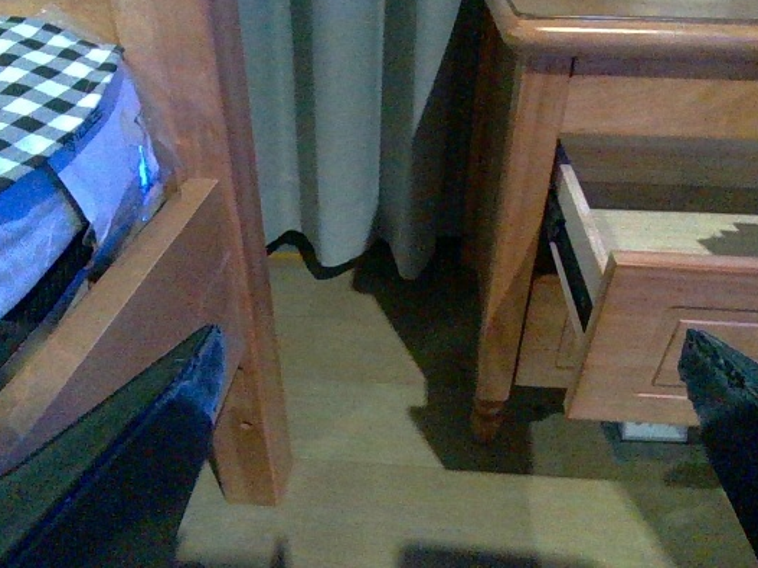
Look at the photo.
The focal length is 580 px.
Input: Is the gripper going to be short of the drawer located at (627, 297) even after moving 10 centimeters in the direction it points? (Y/N)
Output: Y
Input: Horizontally speaking, is the drawer located at (627, 297) right of the tool tip? (Y/N)
Output: Y
